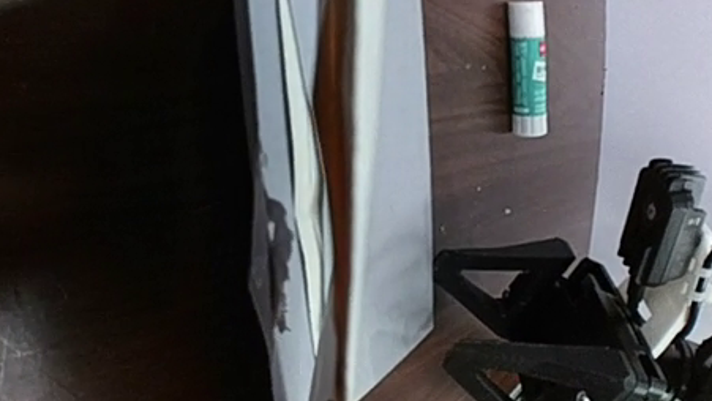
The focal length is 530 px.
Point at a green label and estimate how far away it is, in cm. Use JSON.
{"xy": [526, 49], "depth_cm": 32.1}
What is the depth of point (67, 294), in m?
0.12
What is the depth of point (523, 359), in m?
0.20
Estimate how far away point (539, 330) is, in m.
0.28
